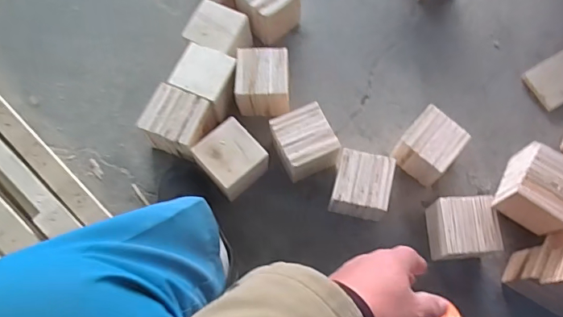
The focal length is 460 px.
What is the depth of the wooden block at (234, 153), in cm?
80.0
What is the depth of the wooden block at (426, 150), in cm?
82.4
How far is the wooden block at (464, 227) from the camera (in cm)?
78.7
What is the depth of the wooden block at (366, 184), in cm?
79.6
